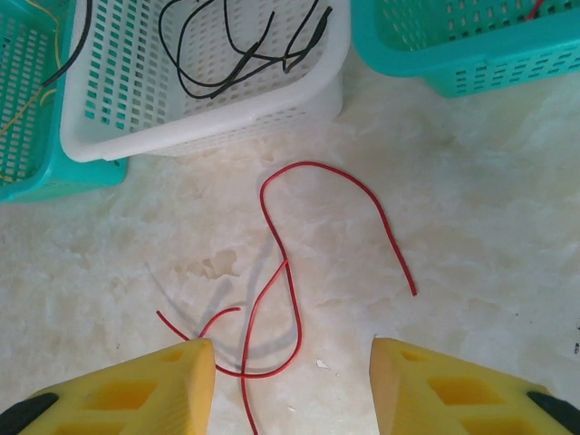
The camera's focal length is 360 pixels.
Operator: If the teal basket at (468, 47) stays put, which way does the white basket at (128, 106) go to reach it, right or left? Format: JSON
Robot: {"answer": "right"}
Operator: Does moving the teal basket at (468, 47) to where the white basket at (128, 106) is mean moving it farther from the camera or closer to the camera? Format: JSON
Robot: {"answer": "farther"}
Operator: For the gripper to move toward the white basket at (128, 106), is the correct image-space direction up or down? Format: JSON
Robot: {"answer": "up"}
